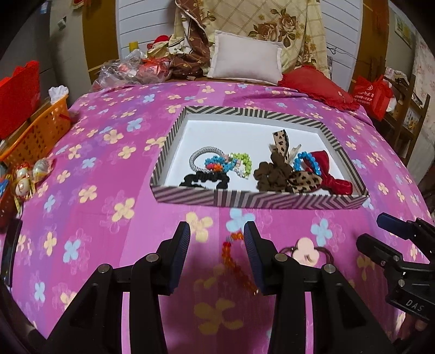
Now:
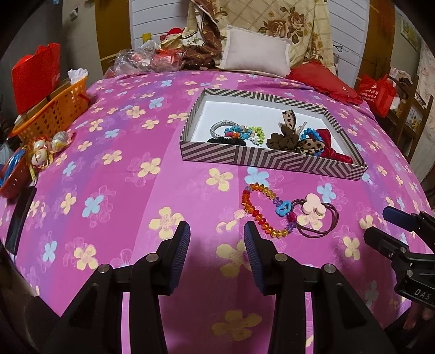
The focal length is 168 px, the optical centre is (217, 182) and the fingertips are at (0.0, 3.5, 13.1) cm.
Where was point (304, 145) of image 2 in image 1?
[298, 178]
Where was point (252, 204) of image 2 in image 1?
[233, 260]
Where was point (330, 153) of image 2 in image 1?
[327, 181]
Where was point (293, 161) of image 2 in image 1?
[284, 200]
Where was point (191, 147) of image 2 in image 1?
[164, 191]
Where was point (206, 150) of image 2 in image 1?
[181, 194]
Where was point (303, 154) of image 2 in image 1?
[296, 193]
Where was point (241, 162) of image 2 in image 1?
[222, 204]
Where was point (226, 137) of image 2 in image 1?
[207, 171]
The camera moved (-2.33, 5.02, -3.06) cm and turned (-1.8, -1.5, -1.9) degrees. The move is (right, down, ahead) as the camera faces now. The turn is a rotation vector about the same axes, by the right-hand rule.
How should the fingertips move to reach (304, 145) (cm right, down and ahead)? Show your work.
Same point in image 1: (298, 178)
Lens distortion: too large to triangulate
Depth by eye ≈ 23.2 cm
Right of the camera ≈ 13.6 cm
Down from the camera ≈ -5.8 cm
From the fingertips = (right, down, depth) − fingertips = (13.6, -5.8, 23.2) − (0.0, 3.5, 13.1) = (13.6, -9.3, 10.1) cm
Would the fingertips close on that exact spot? no
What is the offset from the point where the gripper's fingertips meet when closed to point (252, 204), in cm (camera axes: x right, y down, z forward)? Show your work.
Same point in image 1: (233, 260)
Lens distortion: too large to triangulate
Depth by eye ≈ 20.2 cm
Right of the camera = (x − centre x) × depth / focal length = (252 − 217) × 20.2 / 168 = 4.2 cm
Down from the camera = (y − centre y) × depth / focal length = (204 − 182) × 20.2 / 168 = 2.6 cm
From the fingertips = (right, down, depth) − fingertips = (4.2, 2.6, 20.2) − (0.0, 3.5, 13.1) = (4.2, -0.9, 7.1) cm
Would the fingertips close on that exact spot? no
